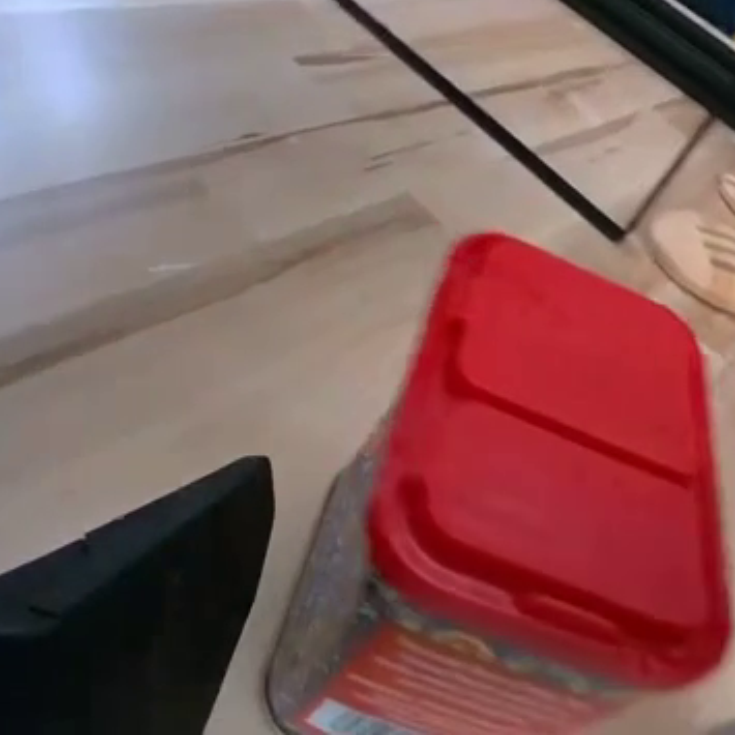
<question>Robot, is the small jar under 7.9cm from your finger tips? Answer yes or no.</question>
<answer>Yes</answer>
